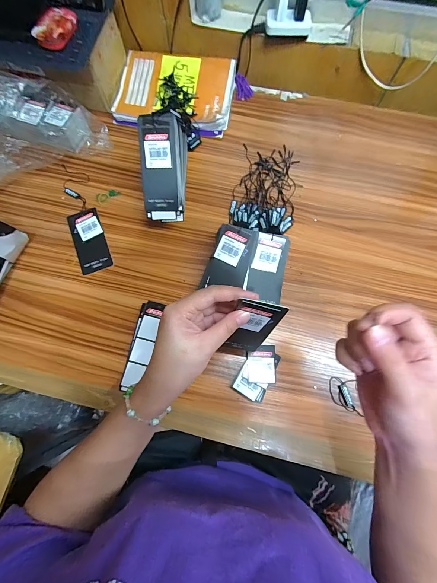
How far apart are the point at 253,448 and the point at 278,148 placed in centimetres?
47.9

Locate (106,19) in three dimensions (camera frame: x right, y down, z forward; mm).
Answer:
(-175, -426, 424)

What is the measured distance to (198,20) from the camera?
0.47m

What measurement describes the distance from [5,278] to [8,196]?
17.4 cm

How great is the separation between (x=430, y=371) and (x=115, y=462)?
0.941 feet

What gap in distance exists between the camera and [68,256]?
42.9 cm

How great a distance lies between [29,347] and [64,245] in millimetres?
162

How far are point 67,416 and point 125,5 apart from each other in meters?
0.76

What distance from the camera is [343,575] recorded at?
0.21 m

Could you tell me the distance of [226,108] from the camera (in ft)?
1.60

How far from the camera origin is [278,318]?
26.7 centimetres

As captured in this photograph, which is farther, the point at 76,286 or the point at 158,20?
the point at 158,20

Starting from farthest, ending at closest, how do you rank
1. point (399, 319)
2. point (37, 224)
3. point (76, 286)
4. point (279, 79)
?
point (279, 79)
point (37, 224)
point (76, 286)
point (399, 319)

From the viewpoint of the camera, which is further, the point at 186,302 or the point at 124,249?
the point at 124,249

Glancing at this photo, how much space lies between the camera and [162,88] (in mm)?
495

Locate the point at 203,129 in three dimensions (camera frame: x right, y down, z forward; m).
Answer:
(-0.027, -0.285, 0.478)

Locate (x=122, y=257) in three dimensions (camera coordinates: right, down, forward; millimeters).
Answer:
(-152, -53, 429)

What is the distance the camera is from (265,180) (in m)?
0.46

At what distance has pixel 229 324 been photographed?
10.10 inches

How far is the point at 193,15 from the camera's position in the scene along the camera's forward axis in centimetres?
46.1

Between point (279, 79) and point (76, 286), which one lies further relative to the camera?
point (279, 79)

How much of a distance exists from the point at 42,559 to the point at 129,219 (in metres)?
0.40

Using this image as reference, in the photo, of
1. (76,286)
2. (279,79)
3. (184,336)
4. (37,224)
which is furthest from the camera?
(279,79)
